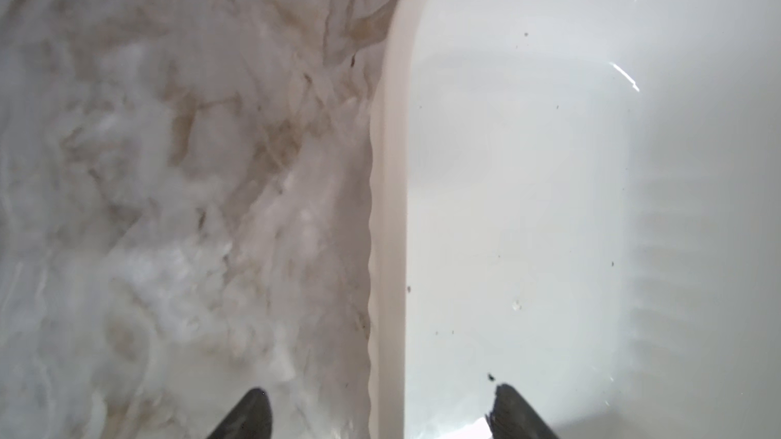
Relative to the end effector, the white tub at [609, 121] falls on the right.
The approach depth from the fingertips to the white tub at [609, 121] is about 0.105 m.
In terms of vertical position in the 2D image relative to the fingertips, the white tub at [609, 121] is further up.
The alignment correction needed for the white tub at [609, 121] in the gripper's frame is 0.111 m right and 0.047 m up.
